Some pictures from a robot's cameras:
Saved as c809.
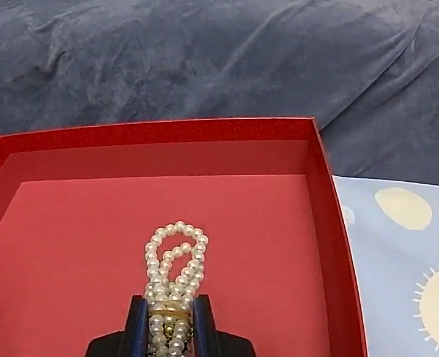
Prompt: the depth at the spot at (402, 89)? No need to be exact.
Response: Roughly 0.62 metres.

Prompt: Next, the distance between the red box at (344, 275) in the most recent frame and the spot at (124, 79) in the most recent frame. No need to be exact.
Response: Somewhere around 0.62 metres.

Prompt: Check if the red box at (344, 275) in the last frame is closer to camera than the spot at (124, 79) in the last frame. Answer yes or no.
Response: yes

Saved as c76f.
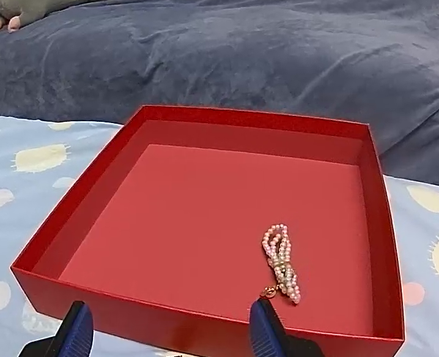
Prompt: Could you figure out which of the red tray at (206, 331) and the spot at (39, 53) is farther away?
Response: I'd go with the spot at (39, 53).

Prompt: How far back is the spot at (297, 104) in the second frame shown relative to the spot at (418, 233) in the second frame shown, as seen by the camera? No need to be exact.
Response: Estimated 0.47 metres.

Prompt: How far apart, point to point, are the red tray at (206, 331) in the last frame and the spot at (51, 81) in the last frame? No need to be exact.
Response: roughly 0.95 metres

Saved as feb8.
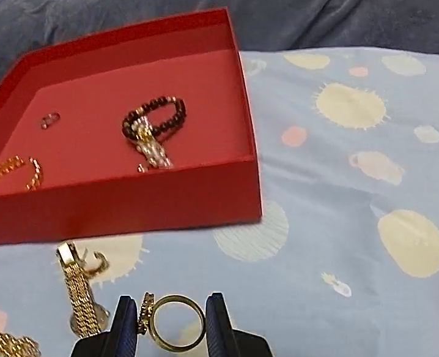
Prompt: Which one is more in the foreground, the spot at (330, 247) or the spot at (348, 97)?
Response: Looks like the spot at (330, 247).

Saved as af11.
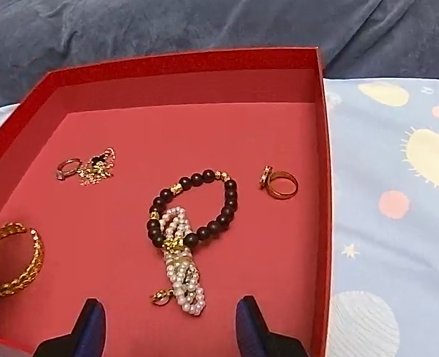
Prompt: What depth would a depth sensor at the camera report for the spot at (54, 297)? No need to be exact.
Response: Roughly 0.20 metres from the viewpoint.

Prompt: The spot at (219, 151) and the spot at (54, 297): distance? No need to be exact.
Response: About 0.15 metres, straight-line.

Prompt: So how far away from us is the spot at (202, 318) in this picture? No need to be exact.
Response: About 0.18 metres from the camera.

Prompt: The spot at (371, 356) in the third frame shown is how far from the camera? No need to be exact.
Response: Depth: 0.16 metres.

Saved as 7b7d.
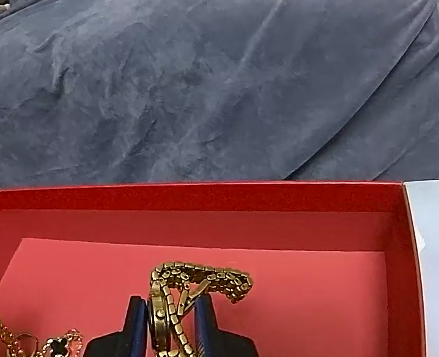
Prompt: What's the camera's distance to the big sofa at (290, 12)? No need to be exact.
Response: Around 0.54 metres.

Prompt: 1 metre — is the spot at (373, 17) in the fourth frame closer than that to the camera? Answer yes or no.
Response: yes

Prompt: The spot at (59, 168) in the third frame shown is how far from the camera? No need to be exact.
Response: That's 0.29 metres.

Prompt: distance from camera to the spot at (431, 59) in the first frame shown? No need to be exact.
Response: Approximately 0.59 metres.

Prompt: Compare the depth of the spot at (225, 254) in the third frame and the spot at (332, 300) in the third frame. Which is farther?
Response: Probably the spot at (225, 254) in the third frame.

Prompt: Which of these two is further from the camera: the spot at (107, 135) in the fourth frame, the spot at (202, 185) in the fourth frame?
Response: The spot at (107, 135) in the fourth frame, it's more distant.

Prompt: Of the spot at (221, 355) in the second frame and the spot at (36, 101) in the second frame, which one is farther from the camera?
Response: The farther one is the spot at (36, 101) in the second frame.

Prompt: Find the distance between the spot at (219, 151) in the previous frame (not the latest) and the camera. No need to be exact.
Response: 0.27 metres or so.

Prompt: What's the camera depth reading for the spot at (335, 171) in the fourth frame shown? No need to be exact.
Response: The spot at (335, 171) in the fourth frame shown sits about 0.24 metres away.

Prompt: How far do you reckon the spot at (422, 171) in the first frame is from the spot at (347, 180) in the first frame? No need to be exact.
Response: My estimate is 0.47 metres.

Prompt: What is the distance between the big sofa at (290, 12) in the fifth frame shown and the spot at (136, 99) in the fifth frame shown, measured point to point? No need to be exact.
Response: roughly 0.30 metres

